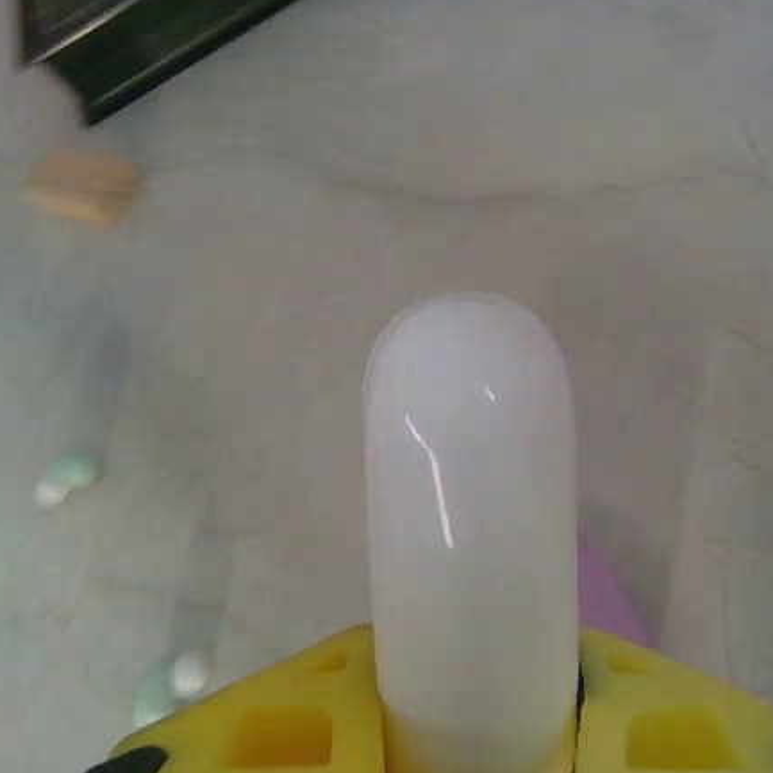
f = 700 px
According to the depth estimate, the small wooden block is 34.1 cm from the camera.
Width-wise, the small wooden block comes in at 3.2 cm.
